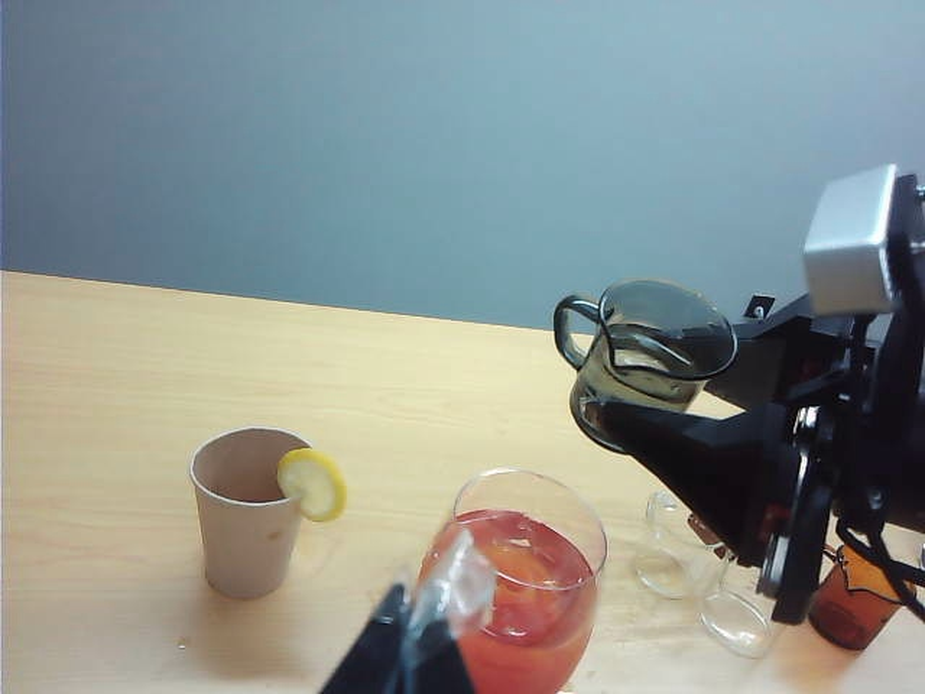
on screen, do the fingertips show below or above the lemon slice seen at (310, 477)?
below

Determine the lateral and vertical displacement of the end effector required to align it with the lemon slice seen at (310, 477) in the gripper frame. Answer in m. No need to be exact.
left: 0.09; down: 0.18

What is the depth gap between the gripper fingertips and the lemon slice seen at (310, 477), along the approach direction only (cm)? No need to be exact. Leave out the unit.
24

